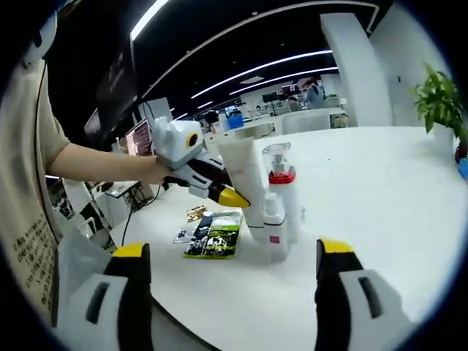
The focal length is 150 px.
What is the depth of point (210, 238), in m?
0.310
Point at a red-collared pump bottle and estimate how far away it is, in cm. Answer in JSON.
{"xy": [282, 191], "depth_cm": 20.6}
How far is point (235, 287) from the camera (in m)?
0.189
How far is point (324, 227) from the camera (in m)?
0.238
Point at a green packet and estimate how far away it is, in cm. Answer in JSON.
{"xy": [214, 234], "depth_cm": 31.9}
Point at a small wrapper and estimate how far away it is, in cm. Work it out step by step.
Location: (195, 213)
Edges: (186, 217), (207, 209)
Span in pixels = √((207 - 186)² + (217 - 209)²) = 22 px
Physical span ≈ 6.7 cm
Depth = focal length · physical span / span in pixels = 150 · 6.7 / 22 = 45.7 cm
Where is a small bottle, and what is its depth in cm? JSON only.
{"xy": [275, 232], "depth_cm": 19.1}
